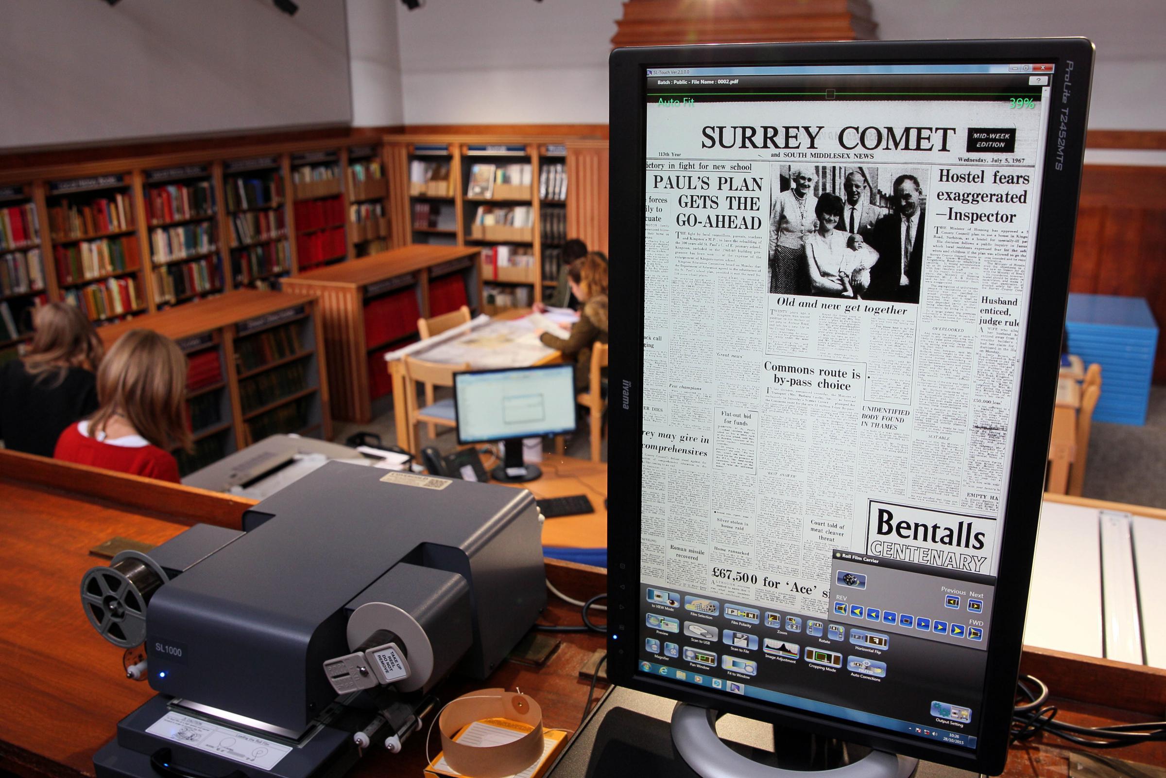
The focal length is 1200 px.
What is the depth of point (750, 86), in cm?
101.9
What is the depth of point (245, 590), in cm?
125.7
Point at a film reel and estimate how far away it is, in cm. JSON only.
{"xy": [121, 596], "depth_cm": 131.5}
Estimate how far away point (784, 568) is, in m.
1.095
